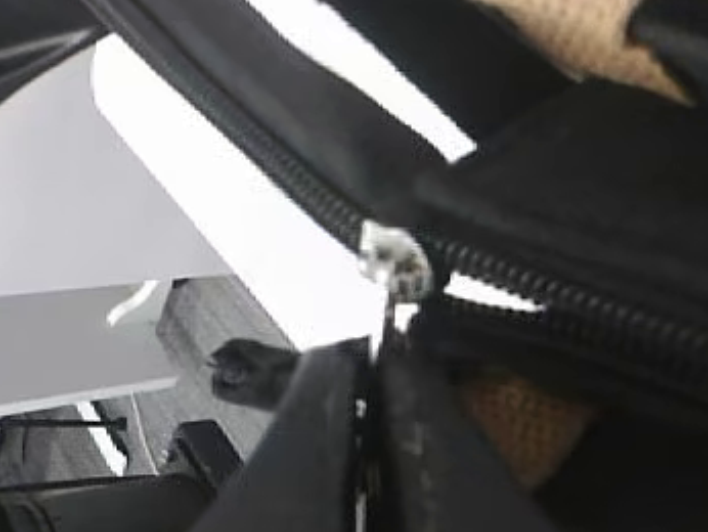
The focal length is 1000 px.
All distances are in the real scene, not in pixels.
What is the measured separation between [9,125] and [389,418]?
0.774m

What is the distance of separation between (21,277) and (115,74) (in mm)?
299

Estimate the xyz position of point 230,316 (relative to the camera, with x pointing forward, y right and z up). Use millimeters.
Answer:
(1782, -218, -88)

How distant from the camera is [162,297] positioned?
197.3cm

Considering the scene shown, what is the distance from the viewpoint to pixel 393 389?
104 mm

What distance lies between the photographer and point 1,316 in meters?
1.892

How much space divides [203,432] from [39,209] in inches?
16.12

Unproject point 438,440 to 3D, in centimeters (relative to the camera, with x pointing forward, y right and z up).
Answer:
(9.4, 0.8, -1.6)

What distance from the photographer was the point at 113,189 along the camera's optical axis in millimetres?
911

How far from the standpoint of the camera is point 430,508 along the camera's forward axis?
0.084 metres

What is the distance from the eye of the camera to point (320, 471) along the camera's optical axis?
0.293 feet

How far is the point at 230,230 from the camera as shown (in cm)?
59.3

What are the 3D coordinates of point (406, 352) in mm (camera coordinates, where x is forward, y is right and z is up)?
(113, 6, -10)

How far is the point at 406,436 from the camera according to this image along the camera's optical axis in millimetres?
95

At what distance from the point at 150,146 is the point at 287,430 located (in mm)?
587

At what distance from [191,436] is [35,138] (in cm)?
38.9

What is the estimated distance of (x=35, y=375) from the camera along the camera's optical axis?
1850mm

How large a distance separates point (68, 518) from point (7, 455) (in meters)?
2.291
